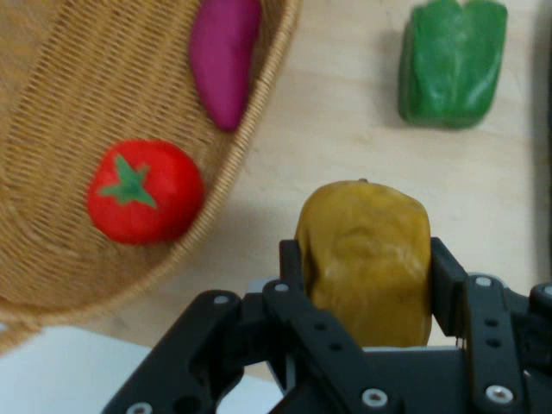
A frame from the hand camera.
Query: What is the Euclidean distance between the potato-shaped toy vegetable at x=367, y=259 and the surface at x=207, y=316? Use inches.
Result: around 2.5 in
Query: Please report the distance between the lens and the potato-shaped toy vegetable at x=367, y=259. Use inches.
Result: around 6.8 in
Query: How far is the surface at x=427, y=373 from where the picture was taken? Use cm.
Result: around 11.1 cm
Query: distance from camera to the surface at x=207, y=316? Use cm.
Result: around 13.3 cm
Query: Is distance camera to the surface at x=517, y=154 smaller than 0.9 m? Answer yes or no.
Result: yes
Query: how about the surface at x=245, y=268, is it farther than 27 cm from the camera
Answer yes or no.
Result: yes
